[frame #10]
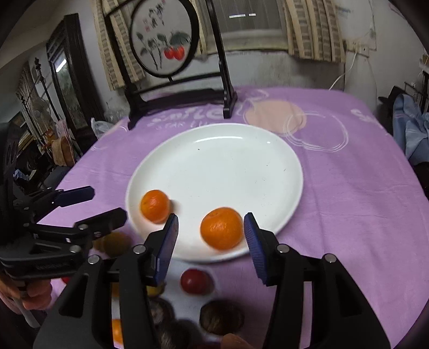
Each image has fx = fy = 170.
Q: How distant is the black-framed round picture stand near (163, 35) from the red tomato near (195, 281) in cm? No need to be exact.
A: Approximately 53 cm
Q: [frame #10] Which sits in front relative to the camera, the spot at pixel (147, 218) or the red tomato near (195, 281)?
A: The red tomato near (195, 281)
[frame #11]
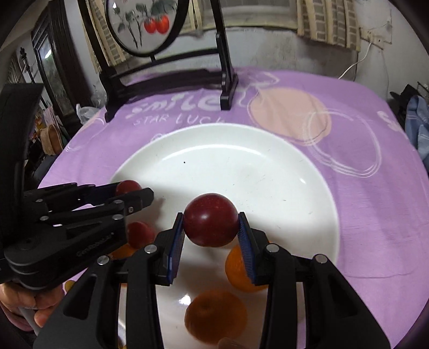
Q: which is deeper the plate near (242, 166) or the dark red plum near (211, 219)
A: The plate
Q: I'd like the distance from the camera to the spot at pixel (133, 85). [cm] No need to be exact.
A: Approximately 37 cm
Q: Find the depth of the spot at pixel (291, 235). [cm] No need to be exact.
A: Approximately 14 cm
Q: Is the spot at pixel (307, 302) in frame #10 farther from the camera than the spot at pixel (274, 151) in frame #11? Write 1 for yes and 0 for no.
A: 0
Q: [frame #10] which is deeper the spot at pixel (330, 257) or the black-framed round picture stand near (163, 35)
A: The black-framed round picture stand near (163, 35)
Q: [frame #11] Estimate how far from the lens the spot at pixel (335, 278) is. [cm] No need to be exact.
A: Approximately 5 cm
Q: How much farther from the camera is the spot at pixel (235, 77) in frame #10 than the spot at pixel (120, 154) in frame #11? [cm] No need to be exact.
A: 66 cm
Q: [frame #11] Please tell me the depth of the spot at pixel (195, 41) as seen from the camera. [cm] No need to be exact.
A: Approximately 72 cm
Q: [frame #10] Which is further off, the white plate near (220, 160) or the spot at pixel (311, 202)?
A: The white plate near (220, 160)
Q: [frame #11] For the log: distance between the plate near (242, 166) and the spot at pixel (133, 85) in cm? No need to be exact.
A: Approximately 38 cm
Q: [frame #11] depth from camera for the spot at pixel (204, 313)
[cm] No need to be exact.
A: Approximately 8 cm
